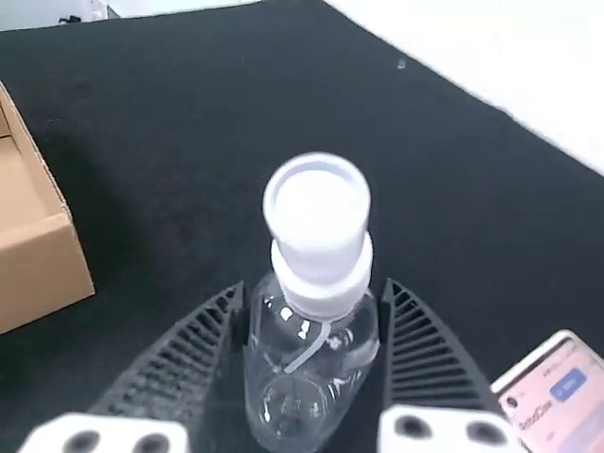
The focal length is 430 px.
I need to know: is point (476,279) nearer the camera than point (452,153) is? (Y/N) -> Y
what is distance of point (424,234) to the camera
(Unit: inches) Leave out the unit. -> 10.1
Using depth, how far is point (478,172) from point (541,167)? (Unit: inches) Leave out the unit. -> 2.0
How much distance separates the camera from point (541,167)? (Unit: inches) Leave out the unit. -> 12.3
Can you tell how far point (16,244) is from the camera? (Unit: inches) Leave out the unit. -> 6.4
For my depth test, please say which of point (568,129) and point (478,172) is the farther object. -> point (568,129)
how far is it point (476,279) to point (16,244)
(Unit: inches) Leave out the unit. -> 8.7
